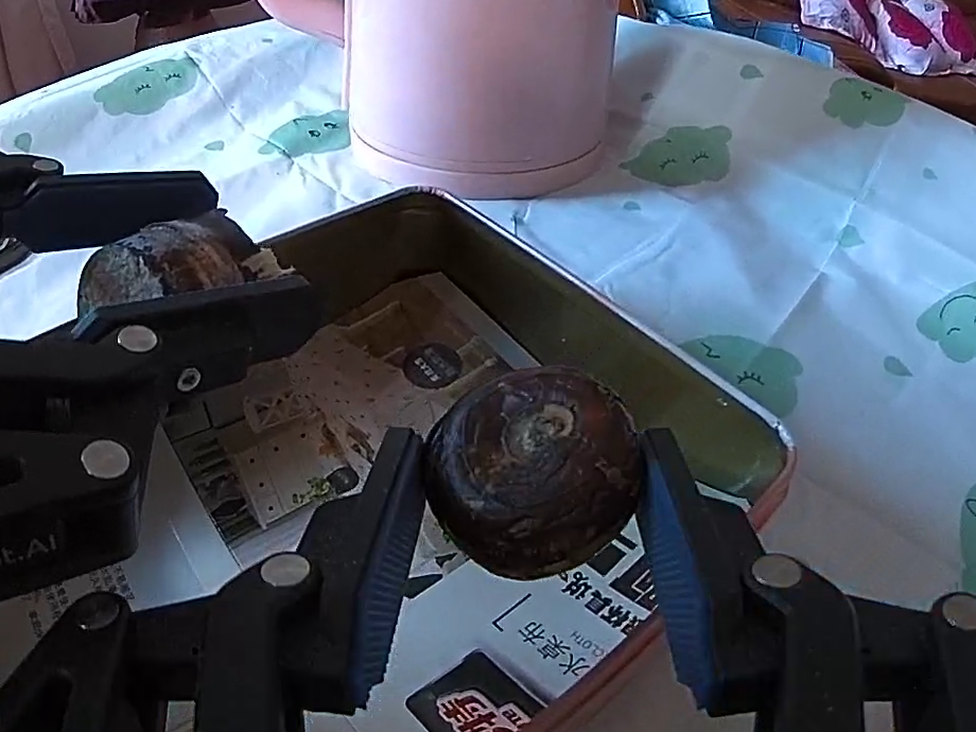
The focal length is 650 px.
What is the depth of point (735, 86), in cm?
34.3
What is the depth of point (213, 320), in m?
0.112
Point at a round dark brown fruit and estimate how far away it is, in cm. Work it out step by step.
Location: (532, 481)
Edge pixels: (438, 524), (633, 420)
Size in pixels = sqrt((633 - 438)^2 + (524 - 420)^2) = 221 px
Physical size: about 3.7 cm
Distance = focal length * physical size / size in pixels = 650 * 3.7 / 221 = 10.9 cm
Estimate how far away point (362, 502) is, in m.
0.090
